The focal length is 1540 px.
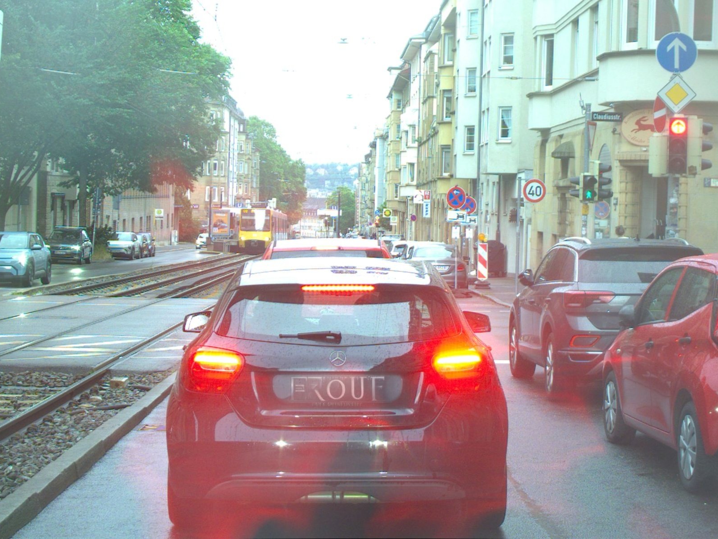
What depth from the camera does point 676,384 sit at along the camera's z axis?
9951mm

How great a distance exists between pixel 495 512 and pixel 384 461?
0.64 m

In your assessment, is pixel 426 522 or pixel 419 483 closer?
pixel 419 483

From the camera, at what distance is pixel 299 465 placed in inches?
298

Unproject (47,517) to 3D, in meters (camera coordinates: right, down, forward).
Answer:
(-1.70, 1.35, 8.43)

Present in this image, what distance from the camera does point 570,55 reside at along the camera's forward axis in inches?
1876

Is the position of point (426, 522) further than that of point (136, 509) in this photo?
No

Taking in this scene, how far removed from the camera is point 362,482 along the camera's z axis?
24.6ft

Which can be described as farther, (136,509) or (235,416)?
(136,509)

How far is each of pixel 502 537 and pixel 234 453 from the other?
4.65ft

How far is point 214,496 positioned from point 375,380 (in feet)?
3.18

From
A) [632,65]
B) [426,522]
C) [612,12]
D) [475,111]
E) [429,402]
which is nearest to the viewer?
[429,402]

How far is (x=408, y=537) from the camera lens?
762cm

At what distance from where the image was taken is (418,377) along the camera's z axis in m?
7.65

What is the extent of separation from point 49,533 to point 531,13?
50.4 metres

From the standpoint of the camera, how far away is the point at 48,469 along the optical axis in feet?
32.6

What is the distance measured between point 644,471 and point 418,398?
3295 mm

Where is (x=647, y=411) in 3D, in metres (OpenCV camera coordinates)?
(2.01, 0.98, 10.73)

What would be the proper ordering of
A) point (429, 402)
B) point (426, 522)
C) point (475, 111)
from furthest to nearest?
point (475, 111), point (426, 522), point (429, 402)

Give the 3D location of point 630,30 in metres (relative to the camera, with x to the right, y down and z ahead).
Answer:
(6.17, -5.38, 34.90)

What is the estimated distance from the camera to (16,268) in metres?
43.0

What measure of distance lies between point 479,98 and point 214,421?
66.0m

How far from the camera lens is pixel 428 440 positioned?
24.8 ft
